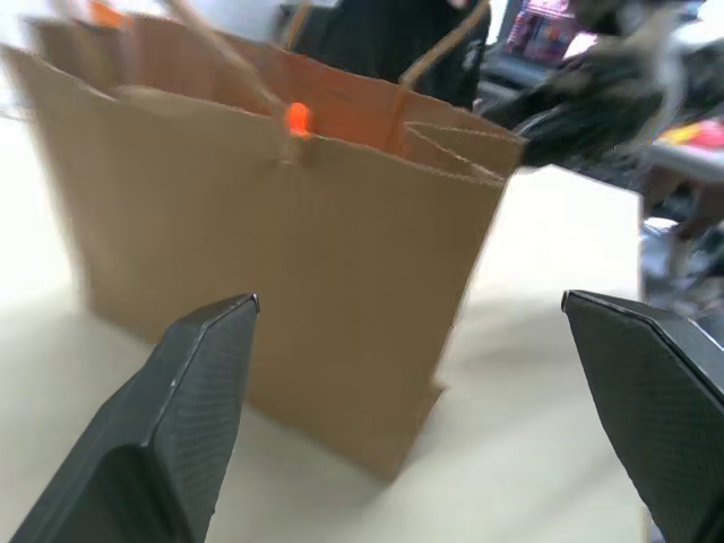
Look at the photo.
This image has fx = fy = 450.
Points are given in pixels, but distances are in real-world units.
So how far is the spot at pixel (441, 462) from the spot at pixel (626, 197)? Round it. 64 centimeters
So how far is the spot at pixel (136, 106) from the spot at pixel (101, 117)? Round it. 2 centimeters
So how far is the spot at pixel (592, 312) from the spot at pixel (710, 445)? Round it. 3 centimeters
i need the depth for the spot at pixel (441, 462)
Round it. 23 centimeters
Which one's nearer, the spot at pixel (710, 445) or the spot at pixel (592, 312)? the spot at pixel (710, 445)
